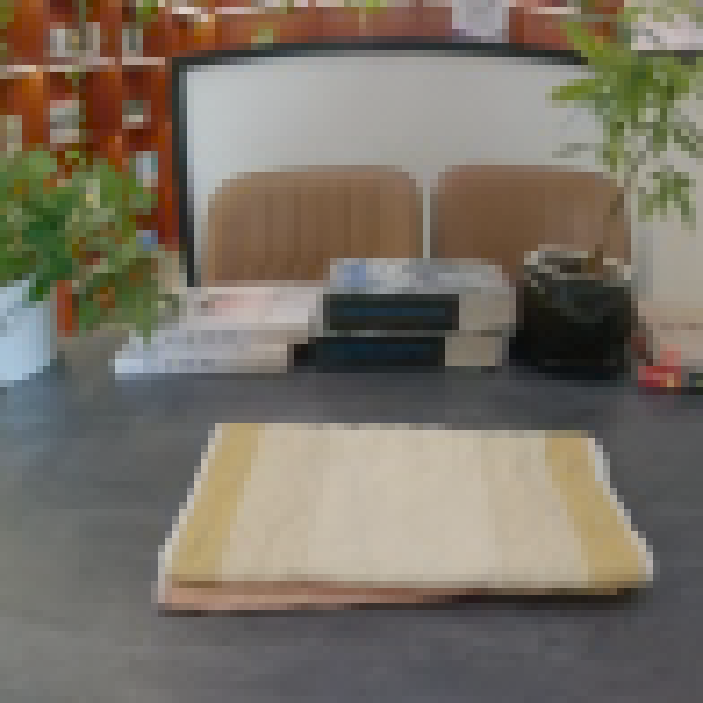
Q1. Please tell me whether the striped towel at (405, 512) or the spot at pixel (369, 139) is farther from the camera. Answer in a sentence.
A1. Between the striped towel at (405, 512) and the spot at pixel (369, 139), the one lying at greater depth is the spot at pixel (369, 139).

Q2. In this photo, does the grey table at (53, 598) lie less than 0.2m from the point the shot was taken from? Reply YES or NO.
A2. NO.

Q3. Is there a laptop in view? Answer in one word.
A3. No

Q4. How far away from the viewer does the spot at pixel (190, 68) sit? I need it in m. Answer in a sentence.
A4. The distance between the lens and the spot at pixel (190, 68) is 1.60m.

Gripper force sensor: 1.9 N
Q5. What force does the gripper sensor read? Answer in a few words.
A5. 1.9 N

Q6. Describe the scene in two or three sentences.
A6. A folded cream towel with yellowish bands lies on a dark grey table. Behind it are stacks of books between two potted plants, one in a white pot and one in a black pot. Further back are two brown chair backs, a pale panel with a dark frame, and reddish-brown shelves.

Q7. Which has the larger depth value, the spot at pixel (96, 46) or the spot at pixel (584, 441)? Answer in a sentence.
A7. In this photo, of the spot at pixel (96, 46) and the spot at pixel (584, 441), the more distant one is the spot at pixel (96, 46).

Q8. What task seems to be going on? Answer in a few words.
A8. Folding a towel

